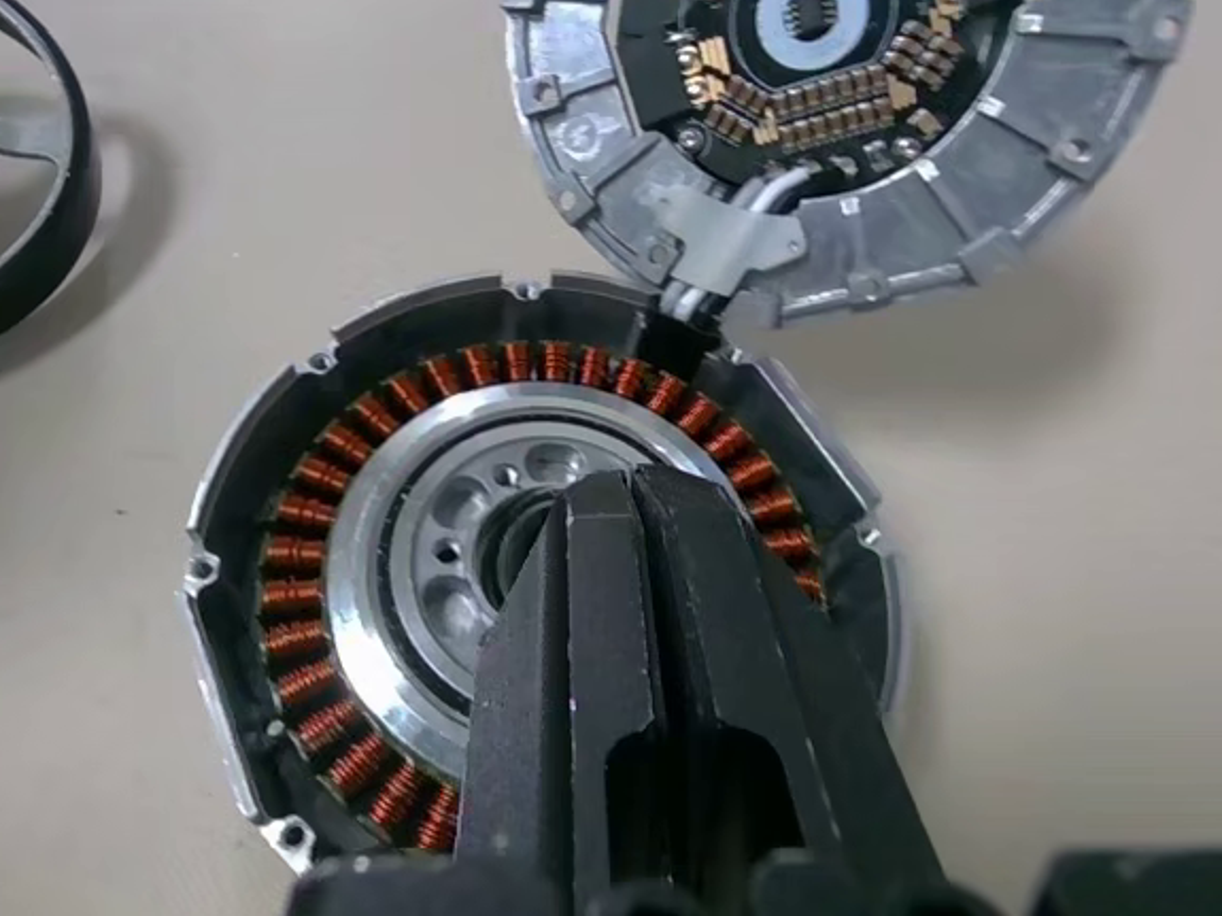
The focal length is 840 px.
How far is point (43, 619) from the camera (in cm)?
13.3
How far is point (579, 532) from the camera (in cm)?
7.9
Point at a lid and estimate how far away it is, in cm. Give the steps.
Position in the image: (912, 75)
Endpoints: (519, 111), (1142, 111)
Size in the image = 1142 - 519 = 623 px
Actual size: about 8.8 cm
Distance from the camera = focal length * actual size / size in the image = 840 * 8.8 / 623 = 11.9 cm
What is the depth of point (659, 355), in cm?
13.6
